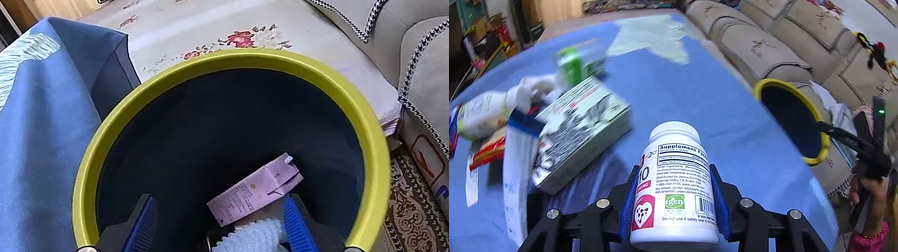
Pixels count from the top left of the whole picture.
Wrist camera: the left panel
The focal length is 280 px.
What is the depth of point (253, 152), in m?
0.320
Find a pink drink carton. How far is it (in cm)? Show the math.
Location: (254, 193)
Edge pixels: (246, 177), (265, 206)
Span in pixels = √((265 - 246)² + (206 - 177)²) = 35 px
Physical span ≈ 3.8 cm
Distance = focal length × physical span / span in pixels = 280 × 3.8 / 35 = 30.4 cm
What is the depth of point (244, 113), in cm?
28.1
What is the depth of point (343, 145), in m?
0.207
